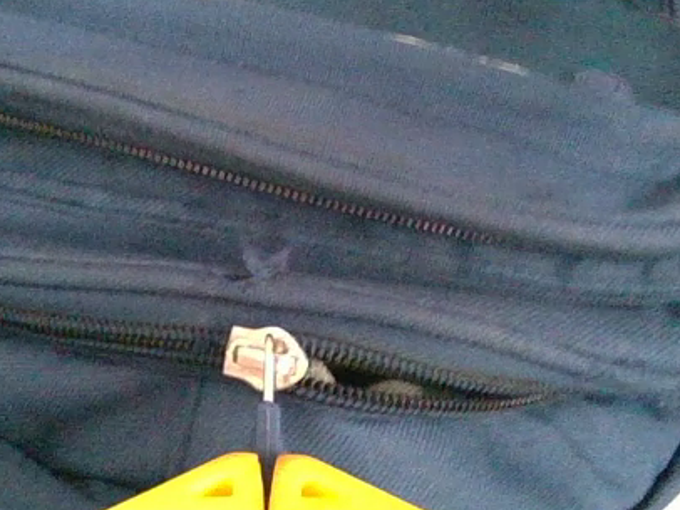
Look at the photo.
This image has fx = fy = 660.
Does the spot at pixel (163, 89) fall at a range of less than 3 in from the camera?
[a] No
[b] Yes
[a] No
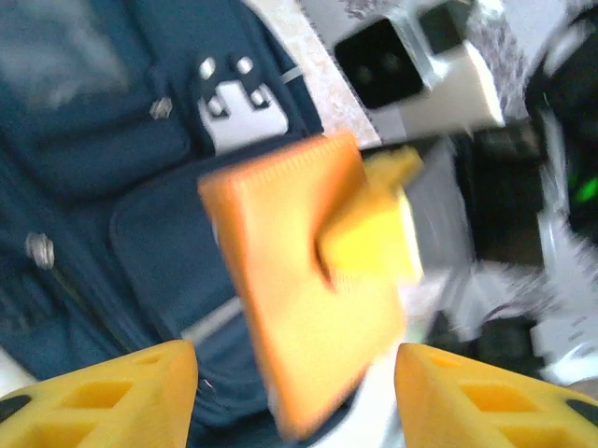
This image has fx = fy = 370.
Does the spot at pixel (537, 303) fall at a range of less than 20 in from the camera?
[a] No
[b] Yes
[a] No
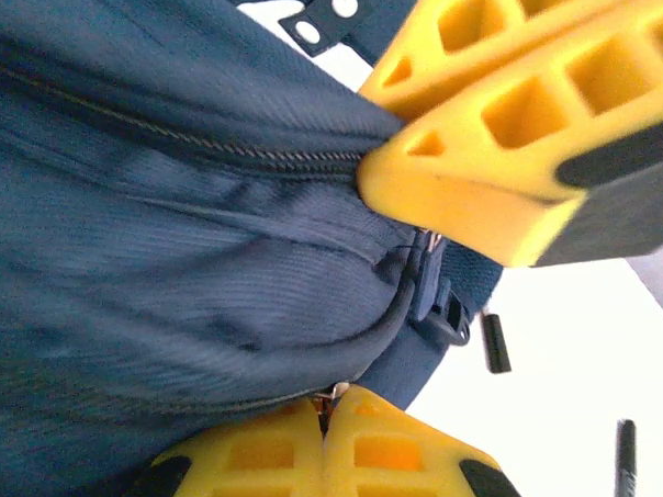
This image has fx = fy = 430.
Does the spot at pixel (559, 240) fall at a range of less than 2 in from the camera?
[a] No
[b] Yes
[a] No
